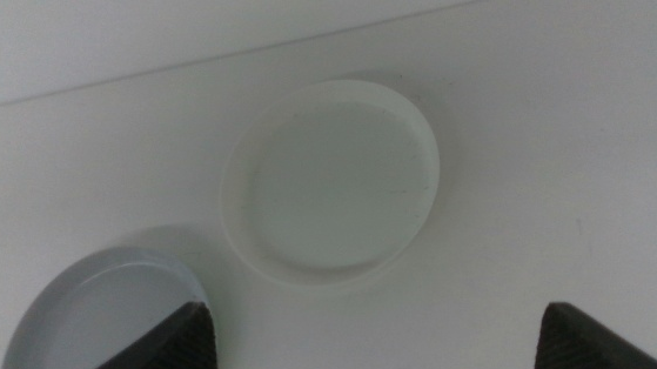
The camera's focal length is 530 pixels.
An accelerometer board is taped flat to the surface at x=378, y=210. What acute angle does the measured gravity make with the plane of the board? 89 degrees.
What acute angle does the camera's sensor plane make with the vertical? 58 degrees.
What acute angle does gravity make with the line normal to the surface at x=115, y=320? 0 degrees.
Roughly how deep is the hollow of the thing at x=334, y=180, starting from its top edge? 1.3 cm.
